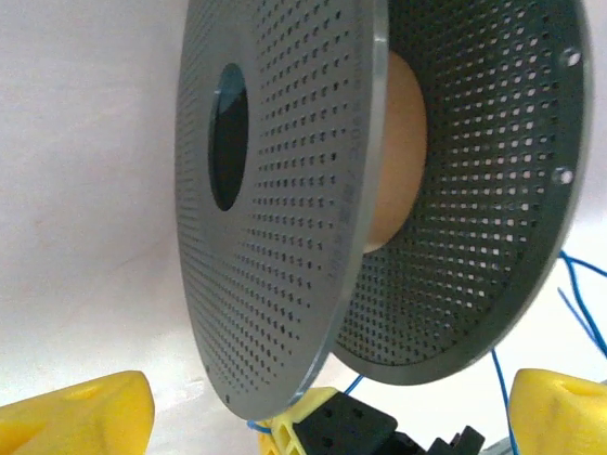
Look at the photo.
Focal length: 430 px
Question: If a grasp were aimed at the exact centre of this view, on which side of the gripper would the brown spool core be, left or right?
Answer: Right

Question: Would the perforated spool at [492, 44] appear on the right or left if this photo were shown mirrored?
Answer: Left

Question: If y grows downward from the top of the photo, does the perforated spool have a smaller y than the brown spool core?
Answer: Yes

Question: Does dragging the perforated spool rightward take it away from the middle of the image?
Answer: Yes

